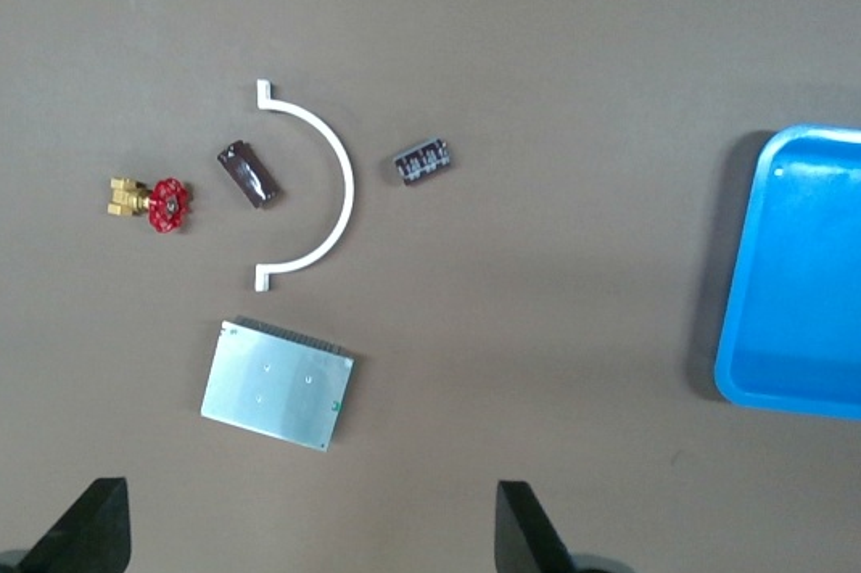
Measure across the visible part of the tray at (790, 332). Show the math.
Actual size ≈ 26.2 cm
Edges: (787, 129), (787, 411)
Size in pixels = 411 - 129 = 282 px
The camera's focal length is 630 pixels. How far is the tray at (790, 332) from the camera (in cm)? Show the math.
Distance = focal length · actual size / size in pixels = 630 · 26.2 / 282 = 58.5 cm
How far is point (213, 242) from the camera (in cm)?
62.2
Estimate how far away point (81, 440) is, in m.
0.662
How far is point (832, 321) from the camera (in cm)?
59.9
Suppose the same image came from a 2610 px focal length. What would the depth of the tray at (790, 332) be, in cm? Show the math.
Distance = focal length · actual size / size in pixels = 2610 · 26.2 / 282 = 242.5 cm
